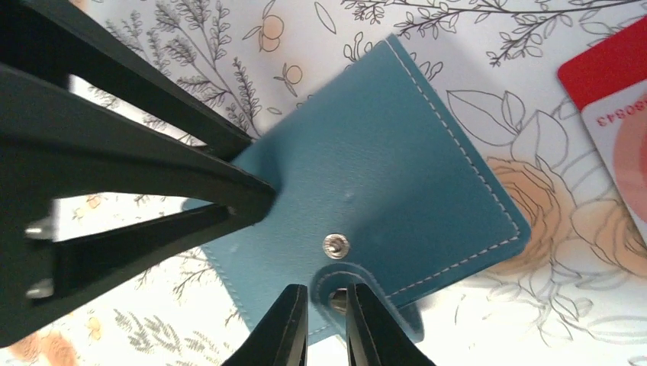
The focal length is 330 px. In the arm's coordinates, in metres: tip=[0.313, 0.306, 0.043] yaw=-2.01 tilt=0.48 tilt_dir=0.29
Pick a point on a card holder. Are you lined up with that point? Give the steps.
Card holder: pixel (371, 164)
Going straight down, the gripper lands at: (337, 295)
Offset right in the picture ~ 0.009 m
Offset up in the picture ~ 0.040 m
Picture right, in the arm's axes = (cos(yaw), sin(yaw)) = (cos(-2.01), sin(-2.01)) = (-0.425, -0.905)
Picture up, in the arm's axes = (-sin(yaw), cos(yaw)) = (0.905, -0.425)
Move = offset right * picture right + offset up * picture up = 0.009 * (-0.425, -0.905) + 0.040 * (0.905, -0.425) = (0.032, -0.025) m
New position = tip + move = (0.313, 0.306) + (0.032, -0.025) = (0.345, 0.281) m
Distance to move = sqrt(0.032**2 + (-0.025)**2) = 0.041 m
Lined up (within 0.02 m)? 0.041 >= 0.02, so no
